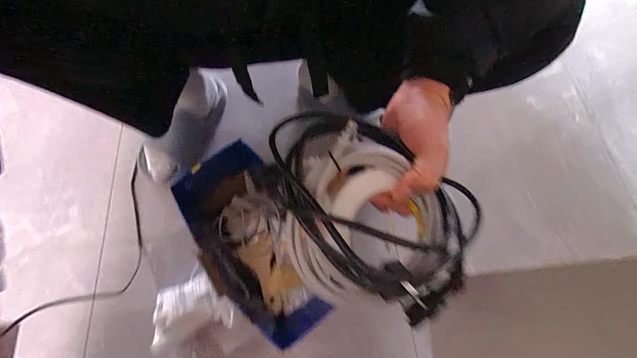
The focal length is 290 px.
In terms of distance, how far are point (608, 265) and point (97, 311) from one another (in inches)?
29.66

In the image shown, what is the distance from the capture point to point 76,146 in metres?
0.655

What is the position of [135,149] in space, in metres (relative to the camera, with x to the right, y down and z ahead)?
(-0.409, -0.065, 0.657)

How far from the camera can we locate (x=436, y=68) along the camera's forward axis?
1.198 ft

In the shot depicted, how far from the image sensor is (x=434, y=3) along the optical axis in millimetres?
344

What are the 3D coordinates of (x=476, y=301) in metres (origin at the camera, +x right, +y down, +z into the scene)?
(0.226, 0.174, 0.413)

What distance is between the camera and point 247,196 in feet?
1.794

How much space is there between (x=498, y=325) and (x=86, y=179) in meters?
0.806

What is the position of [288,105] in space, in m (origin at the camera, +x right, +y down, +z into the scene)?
(-0.075, -0.182, 0.728)

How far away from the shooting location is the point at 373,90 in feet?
1.500

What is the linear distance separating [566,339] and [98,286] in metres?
0.724

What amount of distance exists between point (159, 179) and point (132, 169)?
0.084 meters

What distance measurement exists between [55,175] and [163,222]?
26.8 cm

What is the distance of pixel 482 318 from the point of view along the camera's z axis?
0.402 m

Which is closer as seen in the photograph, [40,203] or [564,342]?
[564,342]

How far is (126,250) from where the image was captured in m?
0.585

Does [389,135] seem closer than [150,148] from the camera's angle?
Yes

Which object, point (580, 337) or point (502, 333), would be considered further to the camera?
point (502, 333)

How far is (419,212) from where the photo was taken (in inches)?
10.98

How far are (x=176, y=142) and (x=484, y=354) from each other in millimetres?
657

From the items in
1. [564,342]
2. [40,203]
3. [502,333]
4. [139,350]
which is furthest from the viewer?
[40,203]

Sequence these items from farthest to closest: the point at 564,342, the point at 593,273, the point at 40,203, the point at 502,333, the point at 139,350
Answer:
1. the point at 40,203
2. the point at 139,350
3. the point at 502,333
4. the point at 564,342
5. the point at 593,273

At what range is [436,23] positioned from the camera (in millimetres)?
350
